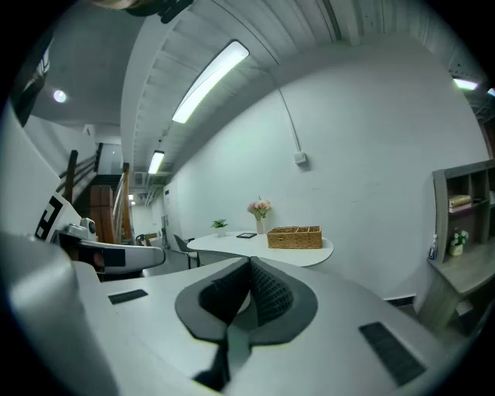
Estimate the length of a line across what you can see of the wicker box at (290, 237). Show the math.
True size ≈ 30.1 cm
Edge pixels: (267, 237), (321, 237)
Size in pixels = 321 - 267 = 54 px
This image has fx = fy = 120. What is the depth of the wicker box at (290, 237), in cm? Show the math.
Depth = focal length · true size / size in pixels = 120 · 30.1 / 54 = 66.9 cm
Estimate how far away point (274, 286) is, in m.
0.07
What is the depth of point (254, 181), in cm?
126.4
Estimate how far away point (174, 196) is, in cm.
306.7
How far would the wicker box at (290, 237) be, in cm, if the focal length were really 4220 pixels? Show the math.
Depth = focal length · true size / size in pixels = 4220 · 30.1 / 54 = 2352.3 cm
